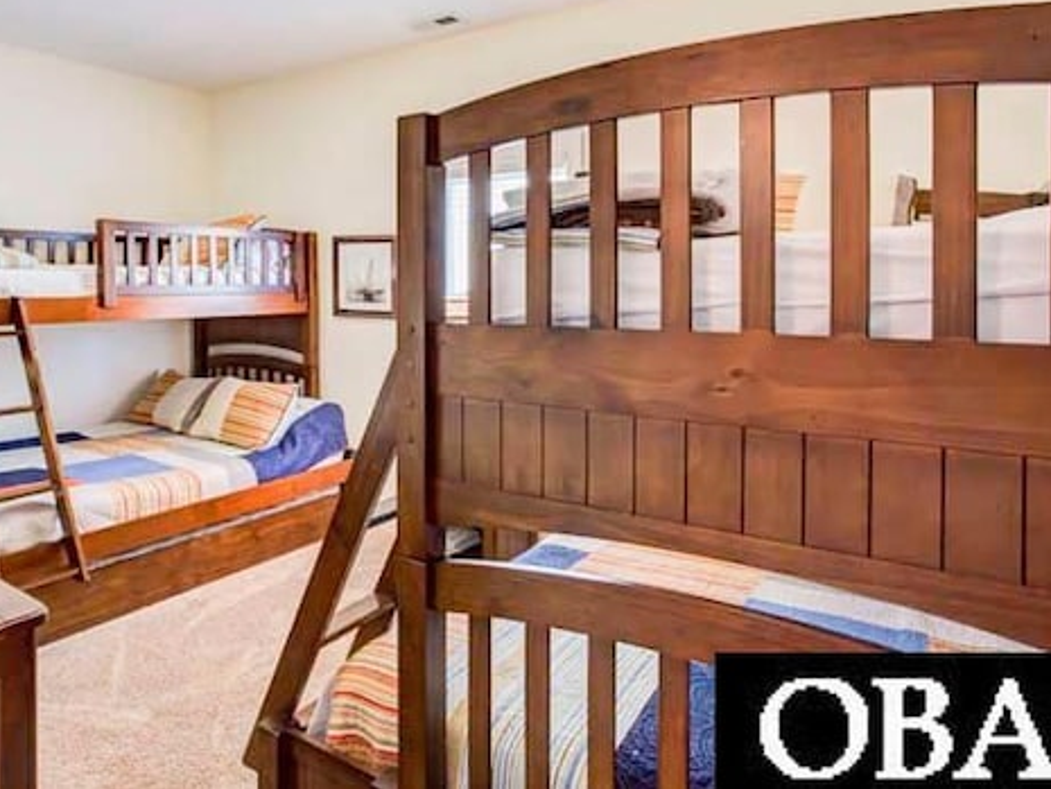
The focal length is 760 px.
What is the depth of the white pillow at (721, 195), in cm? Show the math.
Edge pixels: (715, 169), (715, 235)
Actual size ≈ 11.8 cm
Size in the image = 235 - 169 = 66 px
Depth = focal length × actual size / size in the image = 760 × 11.8 / 66 = 135.9 cm
